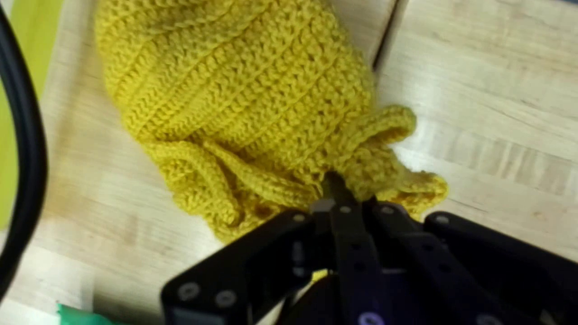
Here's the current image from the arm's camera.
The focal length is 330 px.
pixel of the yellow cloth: (244, 85)
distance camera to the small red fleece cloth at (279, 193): Not in frame
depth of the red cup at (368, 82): Not in view
